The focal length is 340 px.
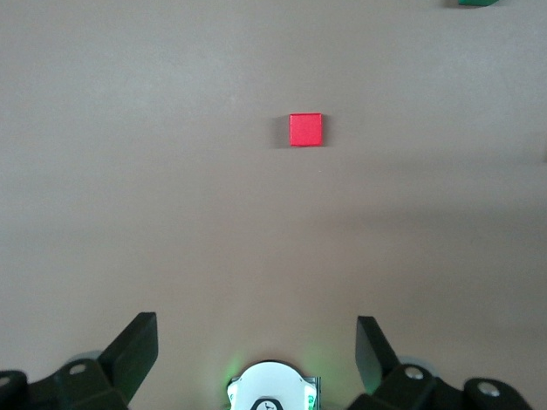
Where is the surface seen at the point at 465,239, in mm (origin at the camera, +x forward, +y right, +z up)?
(605, 349, -63)

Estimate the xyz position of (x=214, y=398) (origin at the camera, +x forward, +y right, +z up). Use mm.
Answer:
(735, -130, -425)

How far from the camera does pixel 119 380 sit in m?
0.117

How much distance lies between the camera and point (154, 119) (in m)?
0.592

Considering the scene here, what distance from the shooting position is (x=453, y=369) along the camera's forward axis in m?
0.673

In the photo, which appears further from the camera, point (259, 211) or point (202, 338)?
point (202, 338)

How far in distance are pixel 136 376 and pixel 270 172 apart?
19.25 inches

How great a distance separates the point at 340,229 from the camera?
0.617 metres

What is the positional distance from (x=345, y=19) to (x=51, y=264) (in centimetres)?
71.2

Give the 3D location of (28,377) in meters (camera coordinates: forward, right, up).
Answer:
(0.755, -0.548, -0.386)

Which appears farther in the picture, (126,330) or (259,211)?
(259,211)

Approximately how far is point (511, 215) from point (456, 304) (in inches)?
7.58

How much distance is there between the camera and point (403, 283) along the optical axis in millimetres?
634

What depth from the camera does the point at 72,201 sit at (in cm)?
64.1

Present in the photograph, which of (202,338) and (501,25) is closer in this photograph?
(501,25)

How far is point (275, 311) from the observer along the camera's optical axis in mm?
669

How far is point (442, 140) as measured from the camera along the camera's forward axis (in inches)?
22.26

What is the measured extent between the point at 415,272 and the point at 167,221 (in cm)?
47.5

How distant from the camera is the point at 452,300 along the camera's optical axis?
2.085 ft

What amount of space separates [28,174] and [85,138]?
0.138m

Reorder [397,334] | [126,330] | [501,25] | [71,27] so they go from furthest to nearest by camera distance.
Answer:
[397,334], [71,27], [501,25], [126,330]

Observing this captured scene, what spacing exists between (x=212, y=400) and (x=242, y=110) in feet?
2.032

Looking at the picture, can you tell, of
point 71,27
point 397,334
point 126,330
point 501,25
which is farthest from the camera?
point 397,334
